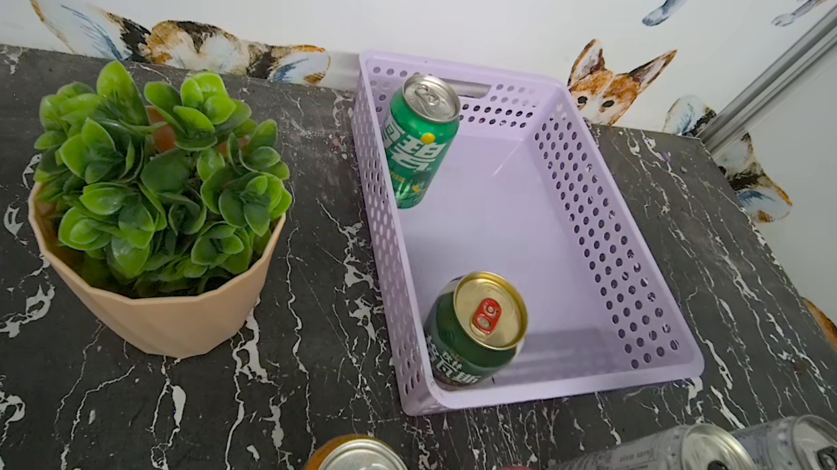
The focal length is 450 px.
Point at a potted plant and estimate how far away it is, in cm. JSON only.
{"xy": [160, 202], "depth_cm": 23.8}
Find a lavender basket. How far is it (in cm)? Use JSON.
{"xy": [522, 214], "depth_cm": 52.0}
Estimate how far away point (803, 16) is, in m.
0.594
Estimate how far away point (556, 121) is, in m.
0.534
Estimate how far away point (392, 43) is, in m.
0.527
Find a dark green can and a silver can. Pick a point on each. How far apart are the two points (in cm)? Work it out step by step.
Dark green can: at (477, 320), depth ≈ 29.6 cm
Silver can: at (804, 454), depth ≈ 27.6 cm
Gap in the image plane ≈ 21.1 cm
Depth gap = 29.6 - 27.6 = 2.0 cm
Straight-line distance = √(gap in the image plane² + depth gap²) = √(21.1² + 2.0²) = 21.2 cm
